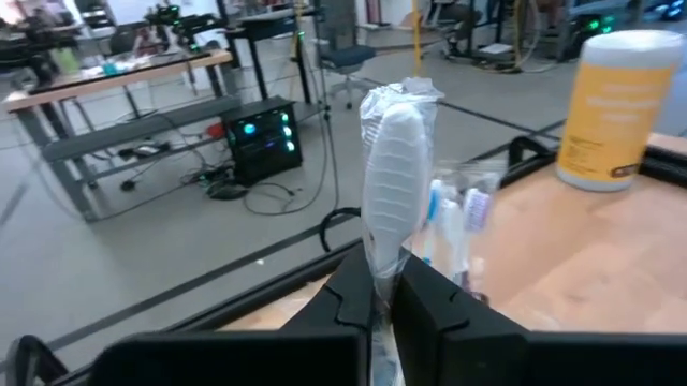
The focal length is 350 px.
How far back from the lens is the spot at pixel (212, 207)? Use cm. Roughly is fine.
229 cm, roughly.
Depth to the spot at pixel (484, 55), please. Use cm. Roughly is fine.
Somewhere near 432 cm.
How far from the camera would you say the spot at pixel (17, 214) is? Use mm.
It's 2500 mm away.
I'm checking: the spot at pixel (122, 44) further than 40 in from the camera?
Yep.
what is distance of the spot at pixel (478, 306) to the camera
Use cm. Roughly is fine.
About 7 cm.
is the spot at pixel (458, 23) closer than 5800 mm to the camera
Yep.
